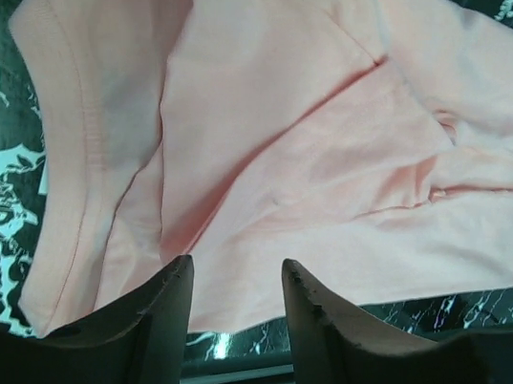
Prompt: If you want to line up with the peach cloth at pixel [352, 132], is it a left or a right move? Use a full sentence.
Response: To reach the peach cloth at pixel [352, 132], the hand has to go right.

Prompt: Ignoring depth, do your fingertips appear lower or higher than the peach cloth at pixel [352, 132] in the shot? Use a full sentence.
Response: The fingertips are lower in the shot.

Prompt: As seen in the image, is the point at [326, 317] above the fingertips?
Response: No.

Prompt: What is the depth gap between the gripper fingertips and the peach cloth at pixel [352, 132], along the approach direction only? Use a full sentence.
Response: Only counting the approach direction, the peach cloth at pixel [352, 132] is forward of the fingertip plane by 121 mm.

